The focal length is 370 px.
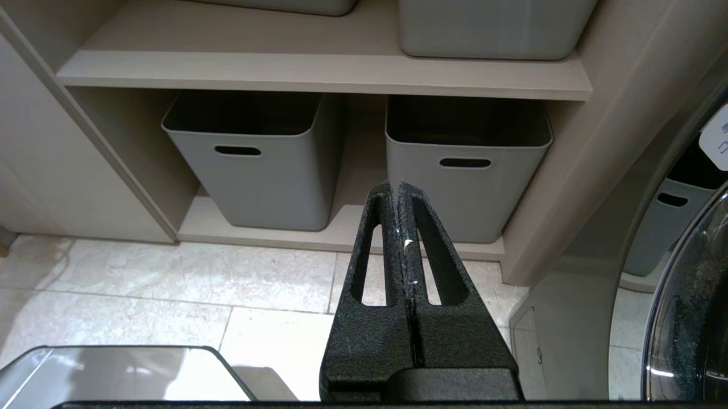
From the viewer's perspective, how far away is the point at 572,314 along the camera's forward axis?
457 mm

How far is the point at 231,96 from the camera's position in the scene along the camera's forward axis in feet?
2.583

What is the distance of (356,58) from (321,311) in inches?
19.26

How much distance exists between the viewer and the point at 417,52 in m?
0.490

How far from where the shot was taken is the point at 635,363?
0.330 meters

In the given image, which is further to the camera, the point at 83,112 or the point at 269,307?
the point at 269,307

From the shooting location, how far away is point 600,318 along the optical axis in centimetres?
39.2

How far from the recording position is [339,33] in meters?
0.549

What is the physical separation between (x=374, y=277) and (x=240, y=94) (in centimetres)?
50.1

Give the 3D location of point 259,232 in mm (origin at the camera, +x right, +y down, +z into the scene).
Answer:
(-237, 64, 816)

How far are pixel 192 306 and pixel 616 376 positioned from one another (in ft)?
2.386

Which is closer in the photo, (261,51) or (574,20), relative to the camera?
(574,20)

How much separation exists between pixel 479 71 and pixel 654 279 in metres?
0.307

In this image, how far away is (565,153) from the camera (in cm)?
51.3

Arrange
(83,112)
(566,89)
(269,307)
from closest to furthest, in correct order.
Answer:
(566,89), (83,112), (269,307)

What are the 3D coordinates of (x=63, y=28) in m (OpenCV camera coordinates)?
(-0.428, -0.248, 0.519)

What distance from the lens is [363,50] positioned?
520 millimetres

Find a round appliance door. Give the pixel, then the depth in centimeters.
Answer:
[688, 318], 29.4 centimeters
